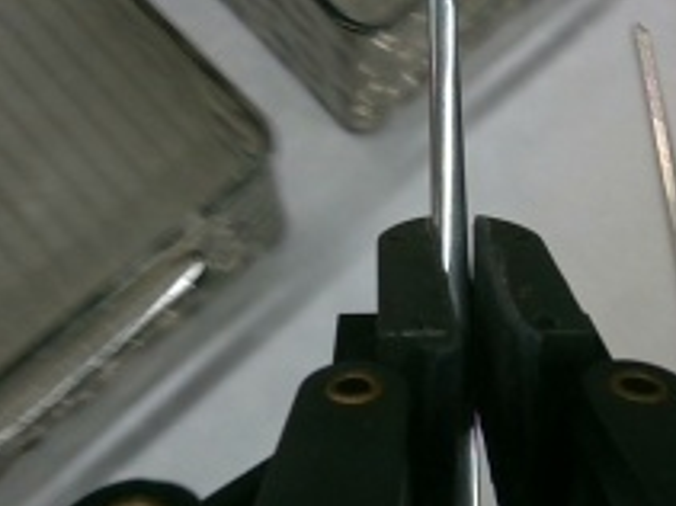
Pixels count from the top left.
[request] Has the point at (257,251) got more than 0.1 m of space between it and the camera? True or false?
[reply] True
